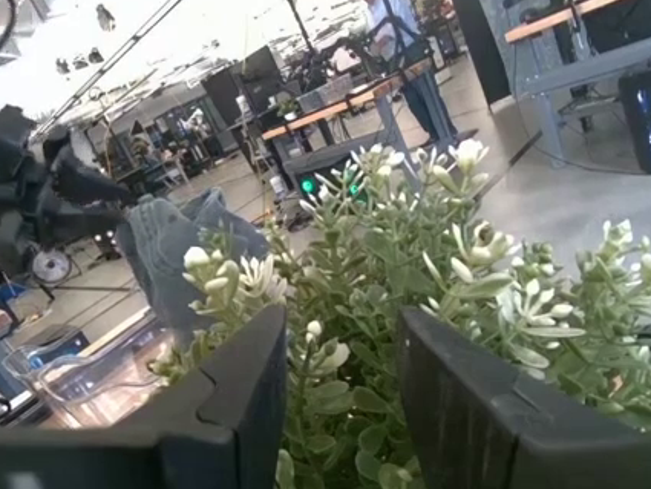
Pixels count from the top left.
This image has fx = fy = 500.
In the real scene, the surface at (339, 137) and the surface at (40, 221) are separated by 131.5 inches, point to point.
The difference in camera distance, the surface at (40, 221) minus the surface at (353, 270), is 11.8 inches.
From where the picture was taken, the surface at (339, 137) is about 145.2 inches away.
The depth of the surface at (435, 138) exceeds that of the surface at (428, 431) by 146.7 inches.
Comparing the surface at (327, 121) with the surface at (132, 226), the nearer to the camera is the surface at (132, 226).
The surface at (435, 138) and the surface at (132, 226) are 140.6 inches apart.
